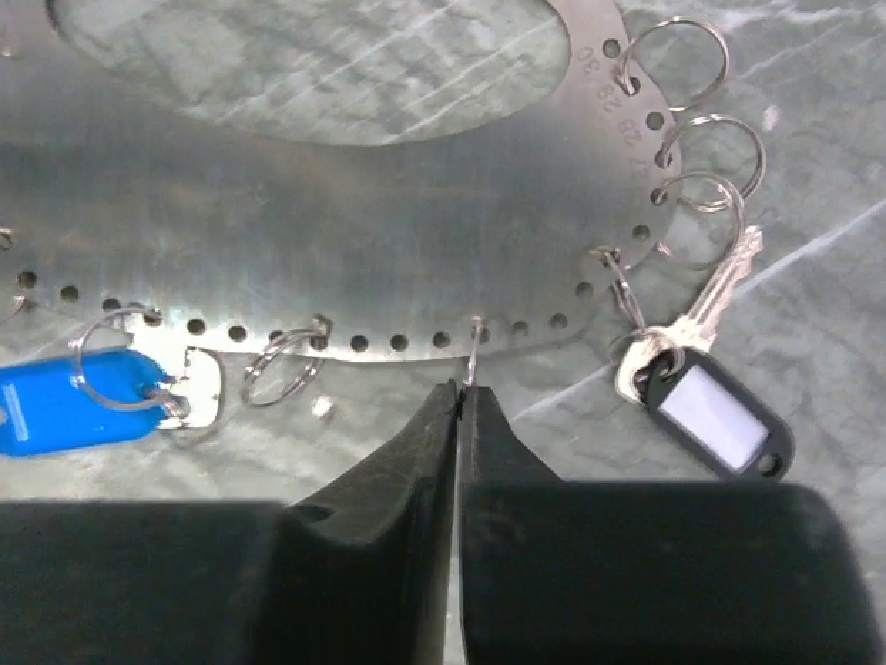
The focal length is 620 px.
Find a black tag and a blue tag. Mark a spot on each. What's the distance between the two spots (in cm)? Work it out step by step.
Black tag: pixel (705, 409), depth ≈ 15.9 cm
Blue tag: pixel (30, 413), depth ≈ 14.5 cm
Gap in the image plane ≈ 16.5 cm
Depth gap = 15.9 - 14.5 = 1.4 cm
Total distance = √(gap in the image plane² + depth gap²) = √(16.5² + 1.4²) = 16.6 cm
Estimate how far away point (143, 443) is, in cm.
15.3
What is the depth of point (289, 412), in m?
0.15
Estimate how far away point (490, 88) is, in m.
0.14
